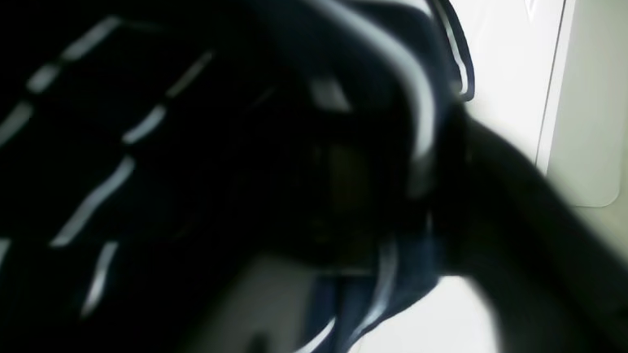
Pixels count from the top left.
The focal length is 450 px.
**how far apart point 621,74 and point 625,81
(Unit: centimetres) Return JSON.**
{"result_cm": 1.4}

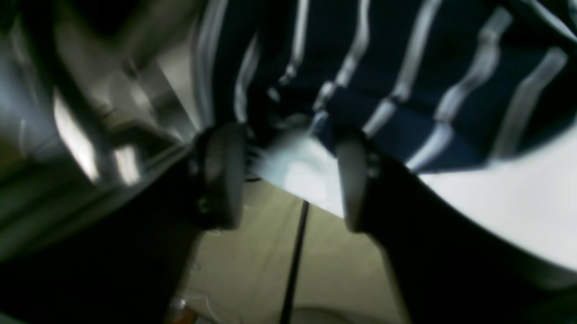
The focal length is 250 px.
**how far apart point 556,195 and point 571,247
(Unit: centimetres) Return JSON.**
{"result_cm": 4.4}

